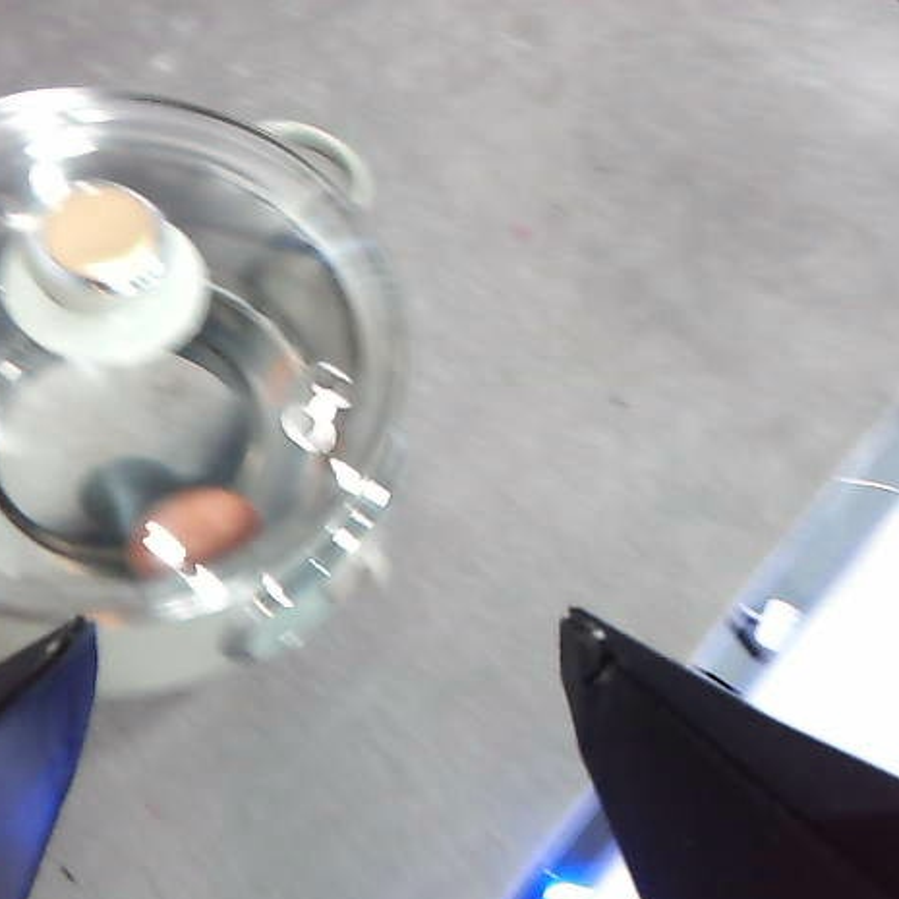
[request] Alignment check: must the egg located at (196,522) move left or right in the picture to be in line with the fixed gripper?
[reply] right
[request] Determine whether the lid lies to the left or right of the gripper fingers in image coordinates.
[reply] left
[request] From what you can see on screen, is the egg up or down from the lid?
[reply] down
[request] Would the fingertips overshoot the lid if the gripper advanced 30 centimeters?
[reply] yes
